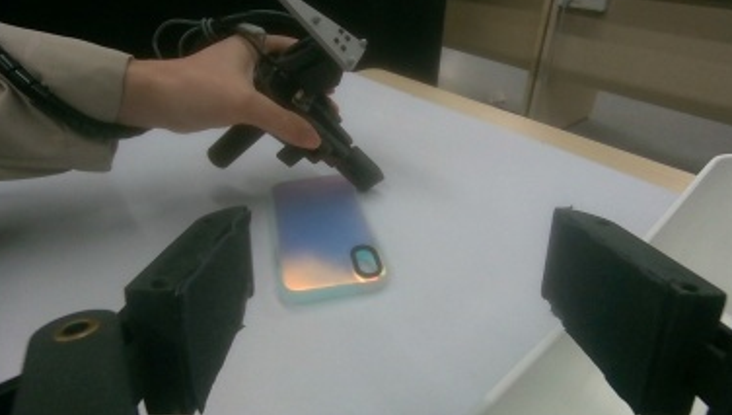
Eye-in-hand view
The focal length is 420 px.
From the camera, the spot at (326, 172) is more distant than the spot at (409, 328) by 0.159 meters.
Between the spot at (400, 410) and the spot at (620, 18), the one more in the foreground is the spot at (400, 410).
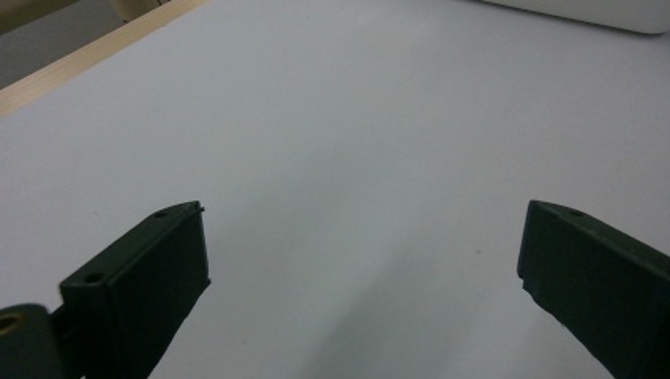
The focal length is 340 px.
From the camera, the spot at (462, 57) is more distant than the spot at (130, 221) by 0.069 meters.
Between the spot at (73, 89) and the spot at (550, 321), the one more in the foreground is the spot at (550, 321).
